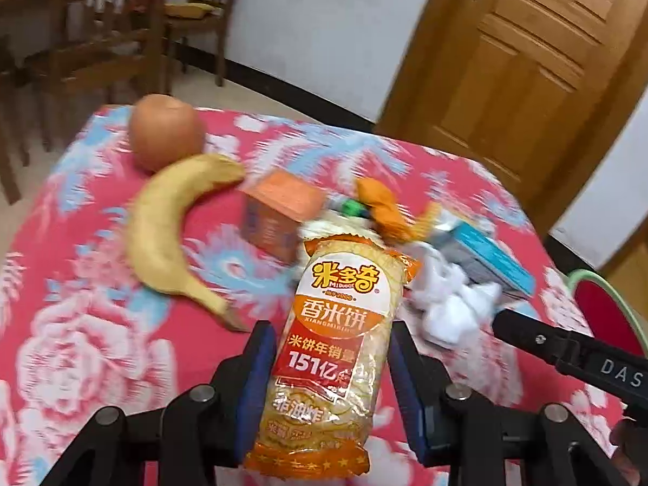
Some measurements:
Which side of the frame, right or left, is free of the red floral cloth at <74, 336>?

right

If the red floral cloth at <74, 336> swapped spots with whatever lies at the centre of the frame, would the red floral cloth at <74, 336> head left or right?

right

